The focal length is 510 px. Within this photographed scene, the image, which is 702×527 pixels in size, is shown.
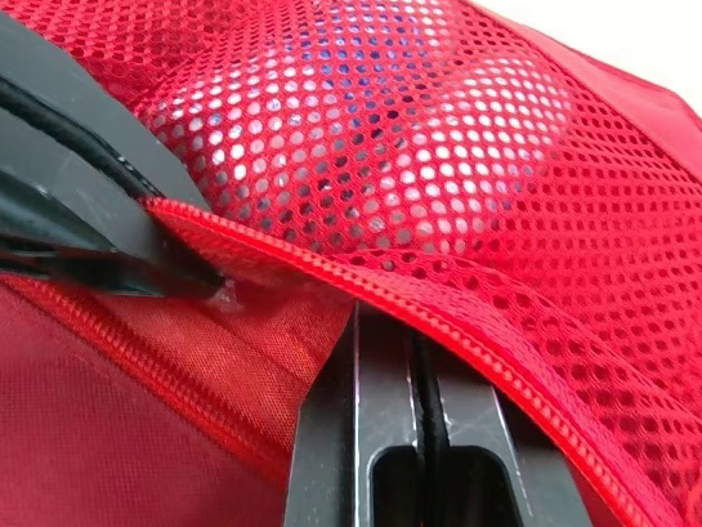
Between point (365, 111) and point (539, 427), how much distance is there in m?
0.070

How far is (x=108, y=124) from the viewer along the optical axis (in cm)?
7.3

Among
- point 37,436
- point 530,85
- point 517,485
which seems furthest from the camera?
point 530,85

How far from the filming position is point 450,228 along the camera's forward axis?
0.316 feet

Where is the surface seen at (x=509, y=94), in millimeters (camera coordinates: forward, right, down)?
(119, 37, -40)

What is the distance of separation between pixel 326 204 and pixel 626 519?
67 mm

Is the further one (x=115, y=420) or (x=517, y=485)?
(x=115, y=420)

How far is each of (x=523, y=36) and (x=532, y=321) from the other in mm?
88

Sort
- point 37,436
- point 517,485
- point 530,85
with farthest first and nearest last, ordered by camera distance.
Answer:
point 530,85 → point 37,436 → point 517,485

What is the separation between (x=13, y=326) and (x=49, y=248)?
32mm

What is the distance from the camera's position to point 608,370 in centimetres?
8.8

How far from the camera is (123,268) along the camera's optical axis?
0.252 feet

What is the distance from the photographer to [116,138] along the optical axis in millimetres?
73

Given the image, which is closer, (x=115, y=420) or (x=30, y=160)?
(x=30, y=160)

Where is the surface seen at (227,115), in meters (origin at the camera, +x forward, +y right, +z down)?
(0.099, -0.025, -0.029)

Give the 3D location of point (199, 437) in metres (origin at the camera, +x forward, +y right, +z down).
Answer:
(0.089, -0.027, 0.031)

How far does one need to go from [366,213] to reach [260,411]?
41 mm

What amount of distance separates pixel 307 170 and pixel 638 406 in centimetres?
7.2

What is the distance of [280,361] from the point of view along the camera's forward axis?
0.299 ft

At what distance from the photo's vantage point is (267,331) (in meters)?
0.092

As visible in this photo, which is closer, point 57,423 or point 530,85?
point 57,423

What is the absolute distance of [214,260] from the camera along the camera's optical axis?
0.083m

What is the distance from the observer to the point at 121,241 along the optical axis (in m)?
0.069
